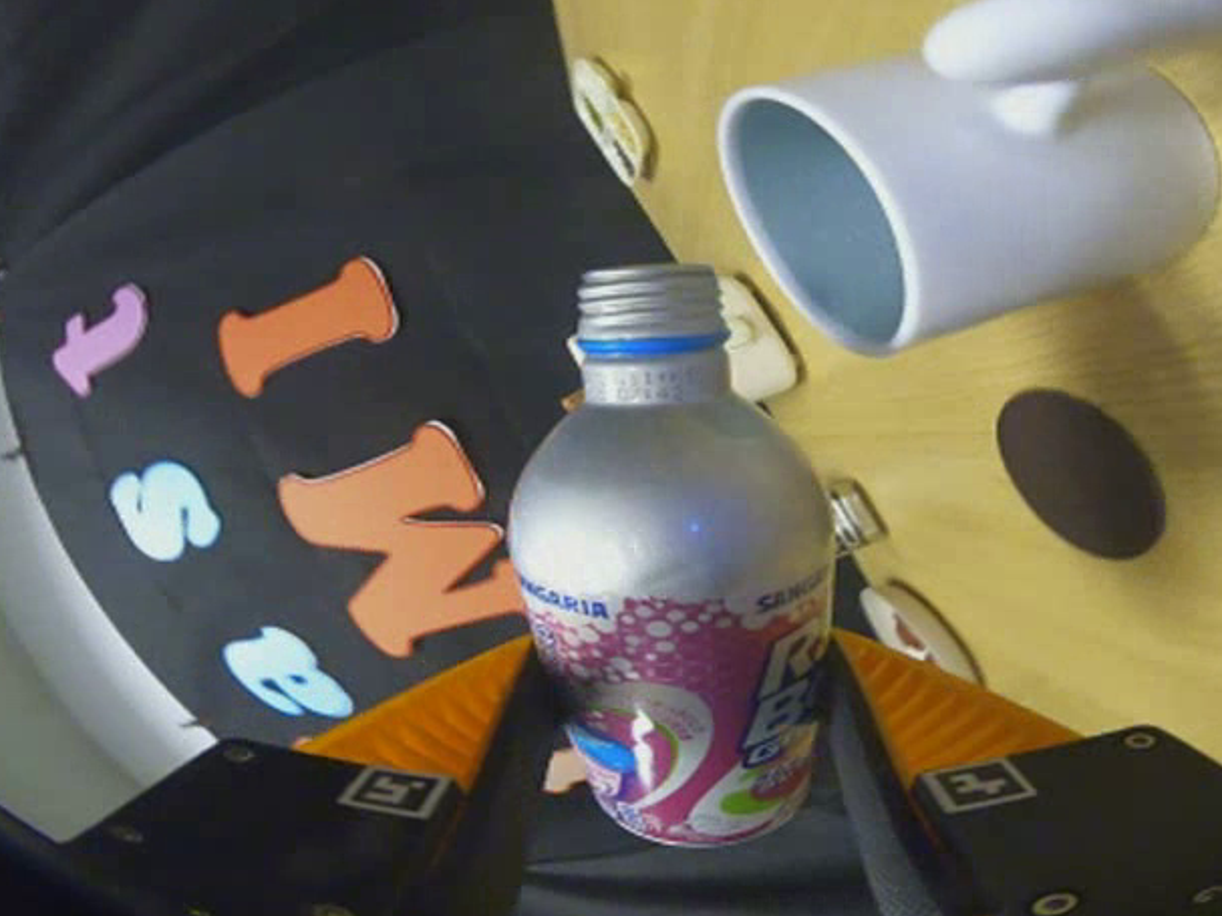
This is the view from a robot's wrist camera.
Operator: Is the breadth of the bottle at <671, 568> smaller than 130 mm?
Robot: yes
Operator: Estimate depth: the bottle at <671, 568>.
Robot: 0.100 m
